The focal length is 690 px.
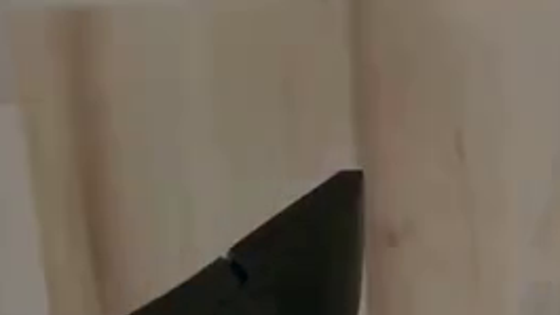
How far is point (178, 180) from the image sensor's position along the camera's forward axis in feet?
0.70

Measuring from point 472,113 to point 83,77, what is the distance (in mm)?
114

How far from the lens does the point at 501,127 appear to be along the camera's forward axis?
8.17 inches

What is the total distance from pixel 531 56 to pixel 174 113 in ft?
0.36

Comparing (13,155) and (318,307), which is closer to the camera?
(318,307)

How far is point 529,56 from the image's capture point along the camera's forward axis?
0.20 m

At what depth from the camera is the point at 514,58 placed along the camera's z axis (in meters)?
0.20

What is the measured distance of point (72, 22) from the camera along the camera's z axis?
203 millimetres

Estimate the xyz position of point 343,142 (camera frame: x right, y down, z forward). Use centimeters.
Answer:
(2.0, -0.5, 20.9)

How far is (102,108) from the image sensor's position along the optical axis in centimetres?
20.8

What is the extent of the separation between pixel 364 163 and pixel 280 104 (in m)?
0.03

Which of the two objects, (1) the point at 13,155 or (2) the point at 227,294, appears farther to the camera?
(1) the point at 13,155

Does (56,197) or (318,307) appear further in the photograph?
(56,197)

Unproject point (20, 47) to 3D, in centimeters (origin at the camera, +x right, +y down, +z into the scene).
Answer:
(-7.0, -3.1, 20.5)

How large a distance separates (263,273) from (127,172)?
14.4 centimetres

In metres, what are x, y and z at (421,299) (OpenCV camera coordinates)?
(0.046, 0.046, 0.220)

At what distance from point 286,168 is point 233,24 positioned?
4.5cm

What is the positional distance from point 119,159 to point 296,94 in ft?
0.18

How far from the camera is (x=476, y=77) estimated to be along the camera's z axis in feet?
0.67

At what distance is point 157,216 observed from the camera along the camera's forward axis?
21.5 cm

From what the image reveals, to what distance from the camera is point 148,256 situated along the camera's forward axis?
8.58 inches
